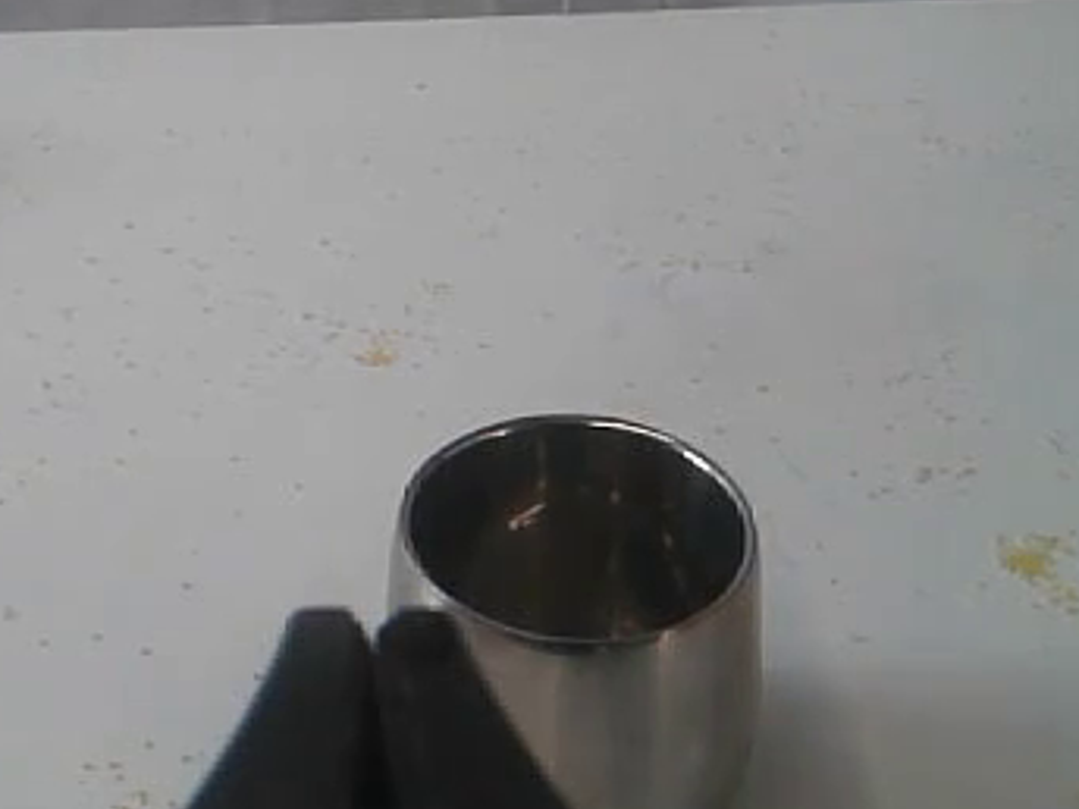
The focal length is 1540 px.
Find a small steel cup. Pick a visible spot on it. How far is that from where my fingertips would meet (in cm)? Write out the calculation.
Where the fingertips would meet: pixel (372, 723), depth ≈ 12.0 cm
Small steel cup: pixel (588, 550), depth ≈ 32.9 cm
Forward = object depth - fingertip depth = 32.9 - 12.0 = 20.9 cm
Right of the fingertips ≈ 4.9 cm
Down from the fingertips ≈ 1.9 cm
Distance = √(forward² + right² + down²) = √(20.9² + 4.9² + 1.9²) = 21.6 cm
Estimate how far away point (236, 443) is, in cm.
43.5
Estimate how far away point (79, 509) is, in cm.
41.3
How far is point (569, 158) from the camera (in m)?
0.590
